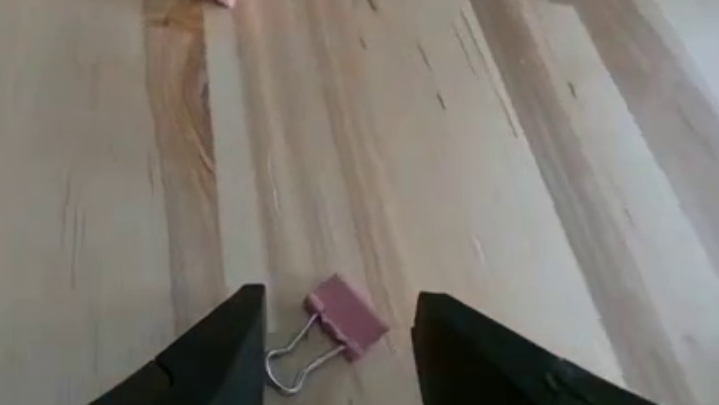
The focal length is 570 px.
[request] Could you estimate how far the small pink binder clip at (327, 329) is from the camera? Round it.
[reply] The small pink binder clip at (327, 329) appears at a camera distance of 13 cm.
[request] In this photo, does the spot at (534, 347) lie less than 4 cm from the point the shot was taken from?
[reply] No.
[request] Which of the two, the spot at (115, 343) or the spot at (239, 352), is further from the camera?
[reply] From the camera's viewpoint, the farther of the spot at (115, 343) and the spot at (239, 352) is the spot at (115, 343).
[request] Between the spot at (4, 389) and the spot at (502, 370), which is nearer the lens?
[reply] Between the spot at (502, 370) and the spot at (4, 389), the one more in the foreground is the spot at (502, 370).
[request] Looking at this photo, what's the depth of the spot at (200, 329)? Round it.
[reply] As far as I can tell, the spot at (200, 329) is 8 cm from the camera.
